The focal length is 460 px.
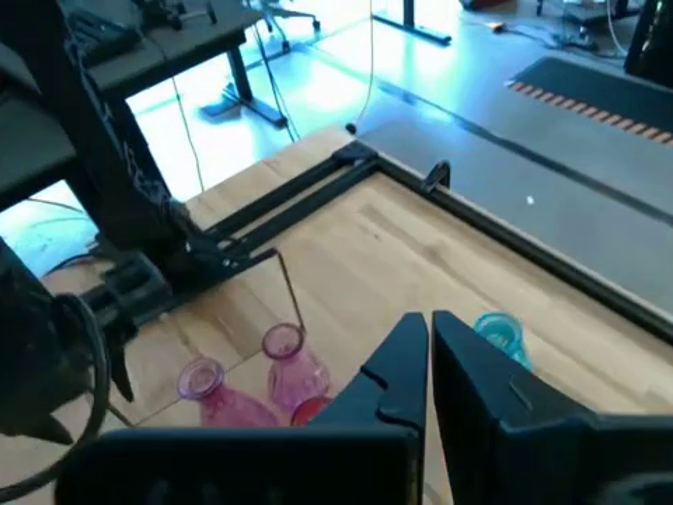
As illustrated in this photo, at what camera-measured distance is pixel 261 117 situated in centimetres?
267.0

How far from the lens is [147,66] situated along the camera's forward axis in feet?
2.908

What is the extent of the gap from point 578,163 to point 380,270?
1.833 meters

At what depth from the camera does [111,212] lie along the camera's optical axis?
55.6 cm

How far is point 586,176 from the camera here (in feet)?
6.526

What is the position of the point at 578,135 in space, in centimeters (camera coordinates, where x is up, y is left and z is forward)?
(59.9, -123.6, 220.8)

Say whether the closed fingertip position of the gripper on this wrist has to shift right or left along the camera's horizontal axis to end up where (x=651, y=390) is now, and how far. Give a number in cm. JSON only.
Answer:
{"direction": "right", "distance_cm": 33.4}

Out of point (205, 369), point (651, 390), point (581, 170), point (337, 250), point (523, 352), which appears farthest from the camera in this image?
point (581, 170)

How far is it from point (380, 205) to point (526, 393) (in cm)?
69.2

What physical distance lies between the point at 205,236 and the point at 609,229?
1.697 meters

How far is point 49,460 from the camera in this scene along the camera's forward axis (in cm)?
52.6

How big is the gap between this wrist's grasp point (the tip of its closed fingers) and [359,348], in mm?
474

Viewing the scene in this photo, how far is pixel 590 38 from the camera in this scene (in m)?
2.872

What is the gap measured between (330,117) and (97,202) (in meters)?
2.189

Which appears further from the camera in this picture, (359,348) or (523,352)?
(359,348)

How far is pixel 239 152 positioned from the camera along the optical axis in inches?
96.47

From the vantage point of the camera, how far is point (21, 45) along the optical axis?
1.418ft

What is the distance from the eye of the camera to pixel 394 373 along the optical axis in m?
0.071

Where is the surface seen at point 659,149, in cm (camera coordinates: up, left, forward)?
(50.2, -156.9, 205.2)

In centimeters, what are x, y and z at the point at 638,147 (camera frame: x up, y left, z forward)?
(51.2, -147.8, 208.0)

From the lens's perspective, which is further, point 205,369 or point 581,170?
point 581,170

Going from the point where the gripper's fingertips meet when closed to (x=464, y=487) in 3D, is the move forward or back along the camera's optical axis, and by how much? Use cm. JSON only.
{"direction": "back", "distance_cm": 3.4}

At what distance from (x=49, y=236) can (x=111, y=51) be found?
1.460m

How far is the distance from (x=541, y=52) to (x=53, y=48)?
3100 mm

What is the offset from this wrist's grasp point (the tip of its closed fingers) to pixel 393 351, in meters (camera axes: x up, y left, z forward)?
(0.001, 0.012, -0.027)

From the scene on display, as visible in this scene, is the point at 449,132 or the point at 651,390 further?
the point at 449,132

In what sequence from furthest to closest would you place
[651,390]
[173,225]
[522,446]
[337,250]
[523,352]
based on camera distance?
[337,250] > [173,225] > [651,390] > [523,352] > [522,446]
